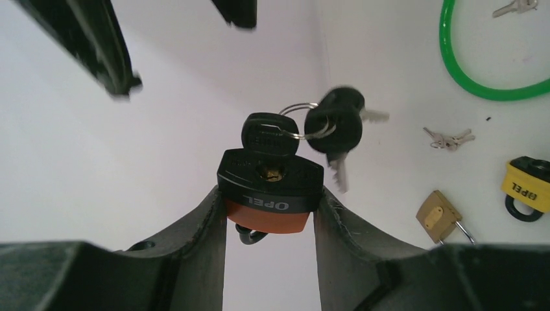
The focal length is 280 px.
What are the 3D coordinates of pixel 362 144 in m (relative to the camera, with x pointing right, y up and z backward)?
(0.185, 0.027, -0.601)

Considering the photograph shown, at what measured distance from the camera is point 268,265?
28.11 inches

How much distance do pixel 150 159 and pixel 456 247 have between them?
0.687 meters

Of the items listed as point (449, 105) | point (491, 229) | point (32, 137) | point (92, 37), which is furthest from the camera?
point (32, 137)

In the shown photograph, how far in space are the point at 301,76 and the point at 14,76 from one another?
24.96 inches

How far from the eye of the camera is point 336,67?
66.1cm

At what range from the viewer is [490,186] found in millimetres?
330

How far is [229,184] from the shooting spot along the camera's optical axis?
12.3 centimetres

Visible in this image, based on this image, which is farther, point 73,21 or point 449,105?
point 449,105

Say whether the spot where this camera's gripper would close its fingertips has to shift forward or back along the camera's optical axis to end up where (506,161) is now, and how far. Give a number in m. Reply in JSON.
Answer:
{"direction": "forward", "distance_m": 0.158}

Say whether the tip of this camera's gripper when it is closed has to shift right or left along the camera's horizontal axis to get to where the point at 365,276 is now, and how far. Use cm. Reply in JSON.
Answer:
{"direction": "right", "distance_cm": 2.1}

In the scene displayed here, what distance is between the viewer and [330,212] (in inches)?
4.05

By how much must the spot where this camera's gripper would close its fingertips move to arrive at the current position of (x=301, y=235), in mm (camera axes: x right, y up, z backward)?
(68, -189, -581)

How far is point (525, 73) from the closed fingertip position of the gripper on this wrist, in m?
0.299

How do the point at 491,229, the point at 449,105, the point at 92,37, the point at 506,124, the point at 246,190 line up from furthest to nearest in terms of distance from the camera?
1. the point at 449,105
2. the point at 491,229
3. the point at 506,124
4. the point at 246,190
5. the point at 92,37

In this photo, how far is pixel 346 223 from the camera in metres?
0.091

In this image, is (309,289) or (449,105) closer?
(449,105)

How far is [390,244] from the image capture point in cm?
7.2

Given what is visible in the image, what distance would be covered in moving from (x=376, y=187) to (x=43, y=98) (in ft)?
2.412

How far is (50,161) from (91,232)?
0.181 m

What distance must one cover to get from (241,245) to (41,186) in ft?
1.531

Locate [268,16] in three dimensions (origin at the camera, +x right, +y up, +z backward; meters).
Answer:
(-0.021, 0.350, -0.692)

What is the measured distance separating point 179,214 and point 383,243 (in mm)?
656

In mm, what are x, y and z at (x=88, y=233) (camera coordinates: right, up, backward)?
(-427, -175, -627)

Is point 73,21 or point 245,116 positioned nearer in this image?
point 73,21

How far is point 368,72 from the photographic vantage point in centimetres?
53.8

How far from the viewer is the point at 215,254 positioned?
100mm
